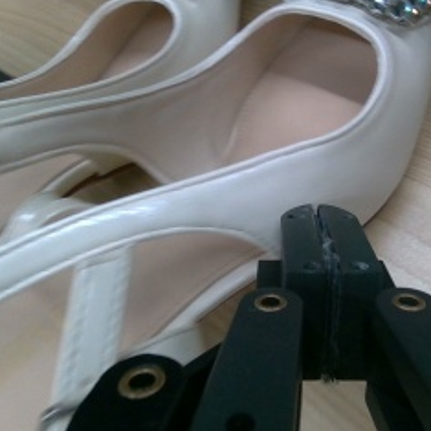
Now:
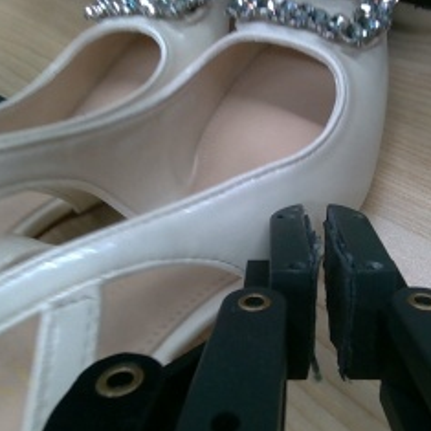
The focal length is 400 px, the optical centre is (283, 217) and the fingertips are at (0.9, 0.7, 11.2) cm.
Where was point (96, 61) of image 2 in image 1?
[115, 32]
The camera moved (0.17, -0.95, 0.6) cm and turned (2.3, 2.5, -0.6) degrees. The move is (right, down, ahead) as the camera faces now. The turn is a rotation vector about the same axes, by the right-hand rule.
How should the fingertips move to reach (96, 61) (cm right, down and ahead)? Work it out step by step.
In image 1: (115, 32)
Lens distortion: small
With the camera's turn undone = (115, 32) rotated by (-2.3, -2.5, 0.6) degrees = (99, 46)
Disparity in y = 46 - 61 = -15 px
Pixels from centre = 46 - 217 = -171 px
Depth = (focal length · move down - pixels from centre · move ahead) / disparity = (400 · (-0.95) - (-171) · 0.6) / (-15) = (-380 - (-102.6)) / (-15) = -277.4 / (-15) = 18.5 cm
Right of the camera = (x - centre x) · depth / focal length = (96 - 283) · 18.5 / 400 = -8.6 cm
Down from the camera = (y - centre y) · depth / focal length = (61 - 217) · 18.5 / 400 = -7.2 cm
Offset = (right, down, depth) - fingertips = (-8.6, -7.2, 18.5) - (0.9, 0.7, 11.2) = (-9.5, -7.9, 7.3) cm
If I closed now, would that point be between the fingertips? no
